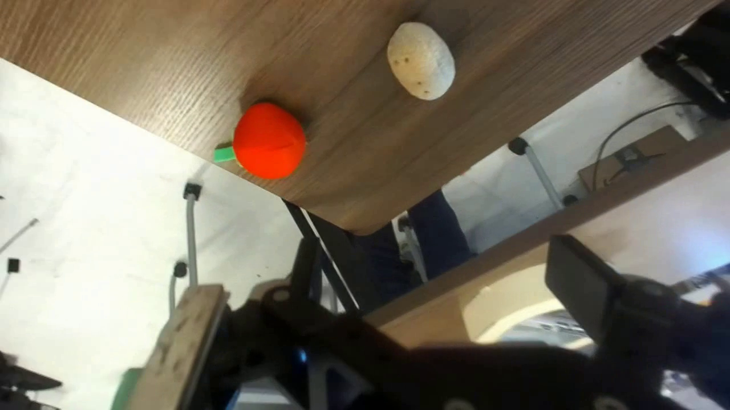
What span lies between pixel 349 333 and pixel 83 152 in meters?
1.284

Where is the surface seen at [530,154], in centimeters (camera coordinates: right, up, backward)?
(52.0, 16.4, -131.8)

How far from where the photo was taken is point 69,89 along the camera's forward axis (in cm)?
27.7

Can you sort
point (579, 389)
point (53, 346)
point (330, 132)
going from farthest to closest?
point (53, 346)
point (330, 132)
point (579, 389)

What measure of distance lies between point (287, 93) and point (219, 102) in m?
0.048

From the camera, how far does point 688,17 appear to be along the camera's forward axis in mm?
284

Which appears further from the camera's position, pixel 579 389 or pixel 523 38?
pixel 523 38

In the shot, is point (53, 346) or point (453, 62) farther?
point (53, 346)

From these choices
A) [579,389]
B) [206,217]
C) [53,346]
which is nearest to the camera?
[579,389]

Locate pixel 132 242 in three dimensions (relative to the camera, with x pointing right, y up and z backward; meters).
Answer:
(-0.785, -0.123, -1.411)

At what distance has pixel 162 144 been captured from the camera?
114.1 cm

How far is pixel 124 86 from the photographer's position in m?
0.279

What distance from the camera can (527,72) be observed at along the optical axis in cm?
30.4

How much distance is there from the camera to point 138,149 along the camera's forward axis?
44.77 inches

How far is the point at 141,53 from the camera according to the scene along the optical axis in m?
0.264

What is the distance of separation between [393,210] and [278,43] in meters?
0.198

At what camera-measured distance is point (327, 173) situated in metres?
0.362

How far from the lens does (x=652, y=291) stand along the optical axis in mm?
110

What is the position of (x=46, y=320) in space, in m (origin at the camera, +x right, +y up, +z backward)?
(-1.291, -0.465, -1.698)

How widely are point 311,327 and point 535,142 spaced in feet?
4.489

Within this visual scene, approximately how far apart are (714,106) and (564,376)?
1311 millimetres

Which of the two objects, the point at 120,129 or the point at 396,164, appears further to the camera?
the point at 120,129
